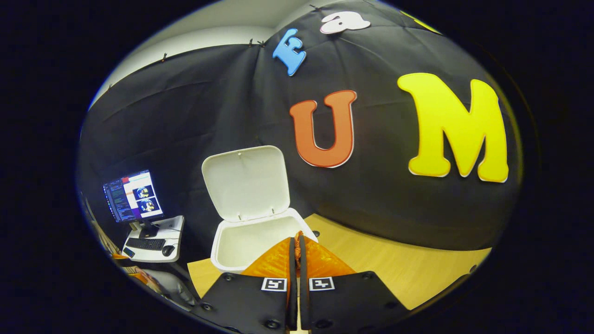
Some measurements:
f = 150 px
Estimate depth: pixel (223, 193). 12.5in
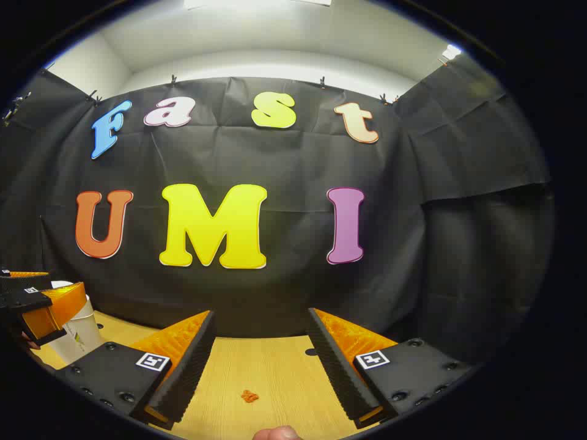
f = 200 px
Estimate depth: pixel (236, 324). 22.9in
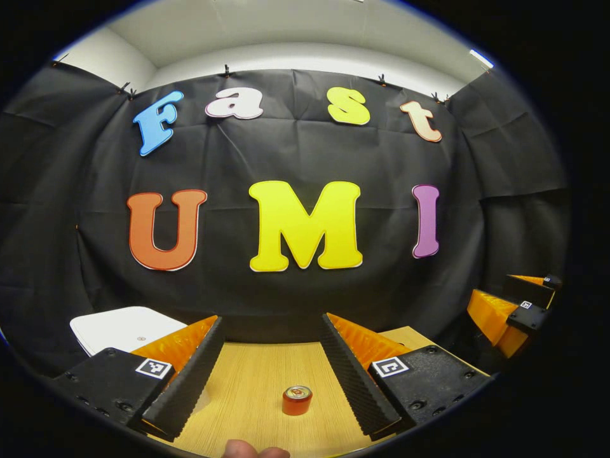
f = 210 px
Estimate depth: the desk @ (252, 375). 16.6in
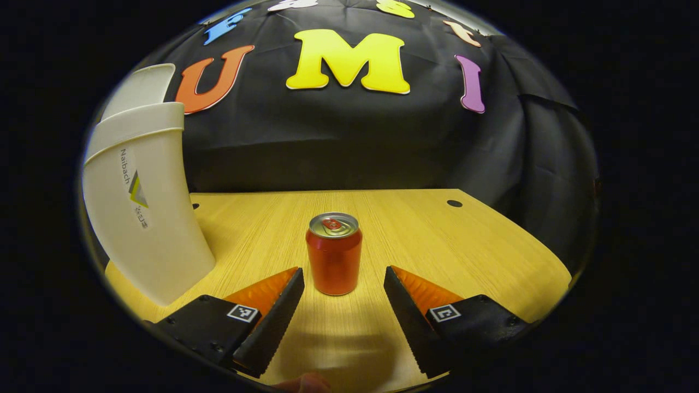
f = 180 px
Estimate depth: the pop can @ (333, 254). 6.3in
